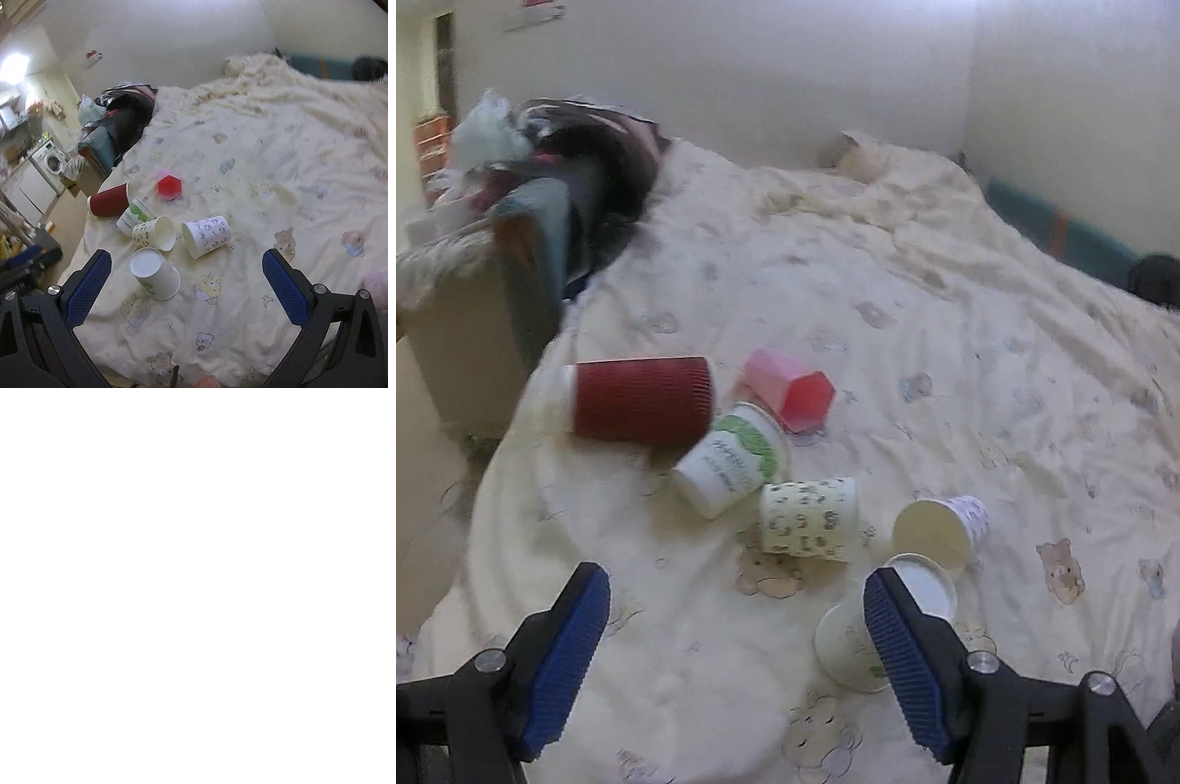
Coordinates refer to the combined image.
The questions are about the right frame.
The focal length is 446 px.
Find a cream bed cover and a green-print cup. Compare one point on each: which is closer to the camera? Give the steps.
Cream bed cover: at (949, 356), depth ≈ 55.2 cm
Green-print cup: at (807, 518), depth ≈ 31.1 cm
Depths: 31.1 < 55.2
Closer to the camera: green-print cup
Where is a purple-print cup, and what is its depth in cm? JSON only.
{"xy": [946, 528], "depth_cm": 30.1}
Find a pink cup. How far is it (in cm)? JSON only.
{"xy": [795, 387], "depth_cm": 42.2}
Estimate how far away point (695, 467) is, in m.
0.341
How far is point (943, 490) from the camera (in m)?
0.401
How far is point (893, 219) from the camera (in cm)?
106.6
